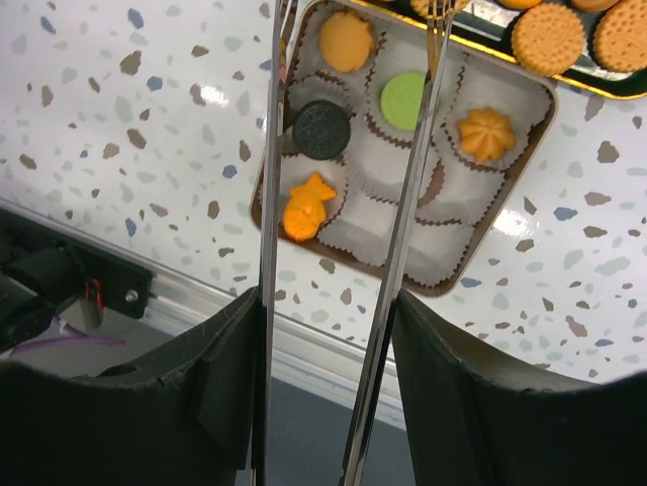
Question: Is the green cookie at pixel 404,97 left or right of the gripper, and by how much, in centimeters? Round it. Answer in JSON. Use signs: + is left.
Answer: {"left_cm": -6}

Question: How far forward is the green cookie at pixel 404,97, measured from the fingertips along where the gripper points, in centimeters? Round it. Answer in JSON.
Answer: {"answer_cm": 21}

